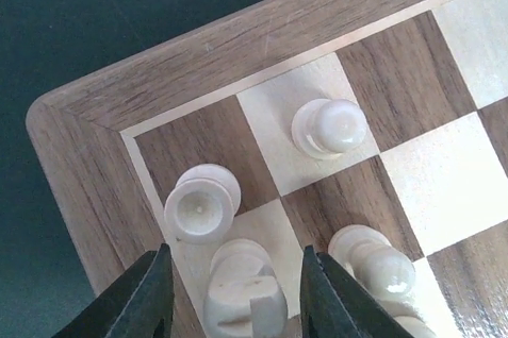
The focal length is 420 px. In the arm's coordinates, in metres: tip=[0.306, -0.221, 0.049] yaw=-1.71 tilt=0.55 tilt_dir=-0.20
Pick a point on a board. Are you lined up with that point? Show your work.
Board: pixel (424, 32)
Going straight down, the gripper lands at: (238, 274)
Gap right in the picture: about 0.051 m
Gap up in the picture: about 0.063 m
Picture right, in the arm's axes = (cos(yaw), sin(yaw)) = (cos(-1.71), sin(-1.71)) = (-0.139, -0.990)
Picture up, in the arm's axes = (-sin(yaw), cos(yaw)) = (0.990, -0.139)
Move = gap right * picture right + gap up * picture up = 0.051 * (-0.139, -0.990) + 0.063 * (0.990, -0.139) = (0.055, -0.059) m
Goal = tip + move = (0.306, -0.221) + (0.055, -0.059) = (0.361, -0.280) m
Distance to move = sqrt(0.055^2 + (-0.059)^2) = 0.081 m
Lined up (within 0.02 m)? 0.081 >= 0.02, so no
